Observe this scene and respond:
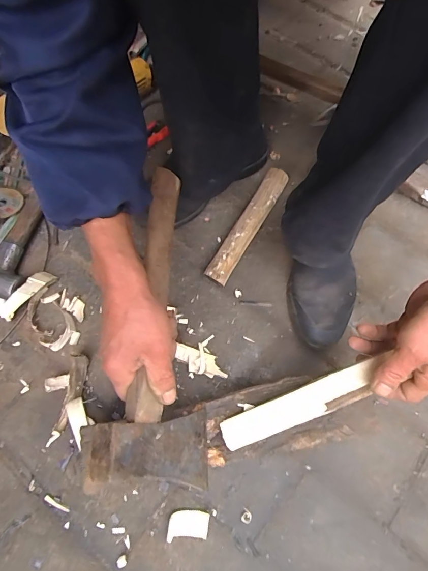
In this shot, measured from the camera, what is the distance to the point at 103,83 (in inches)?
11.72

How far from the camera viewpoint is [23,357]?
20.59 inches

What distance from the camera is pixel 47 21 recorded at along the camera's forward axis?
25.6cm

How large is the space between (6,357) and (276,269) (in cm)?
43.4

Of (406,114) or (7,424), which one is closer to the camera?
(406,114)

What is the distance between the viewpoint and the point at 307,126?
655 mm

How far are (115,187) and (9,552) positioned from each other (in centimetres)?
47.6

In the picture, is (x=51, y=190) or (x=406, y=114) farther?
(x=51, y=190)

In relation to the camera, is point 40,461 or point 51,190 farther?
point 40,461

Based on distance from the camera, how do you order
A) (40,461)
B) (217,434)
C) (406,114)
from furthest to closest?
(40,461) → (217,434) → (406,114)

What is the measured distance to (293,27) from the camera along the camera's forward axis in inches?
30.15

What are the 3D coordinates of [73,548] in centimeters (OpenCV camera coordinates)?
(-17.7, 33.2, 44.0)

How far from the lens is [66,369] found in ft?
1.690

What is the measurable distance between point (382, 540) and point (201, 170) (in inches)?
20.71

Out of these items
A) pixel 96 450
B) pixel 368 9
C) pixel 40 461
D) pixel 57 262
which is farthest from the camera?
pixel 368 9

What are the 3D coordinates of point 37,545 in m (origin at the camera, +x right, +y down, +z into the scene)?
(-0.224, 0.329, 0.440)

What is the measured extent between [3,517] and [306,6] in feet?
3.602

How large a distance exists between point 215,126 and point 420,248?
406 millimetres

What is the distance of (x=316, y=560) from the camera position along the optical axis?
42.9 cm

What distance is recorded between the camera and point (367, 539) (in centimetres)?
43.7

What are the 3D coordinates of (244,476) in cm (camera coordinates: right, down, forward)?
(4.1, 25.4, 46.4)

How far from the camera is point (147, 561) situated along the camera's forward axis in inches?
17.00

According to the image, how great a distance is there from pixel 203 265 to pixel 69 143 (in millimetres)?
303
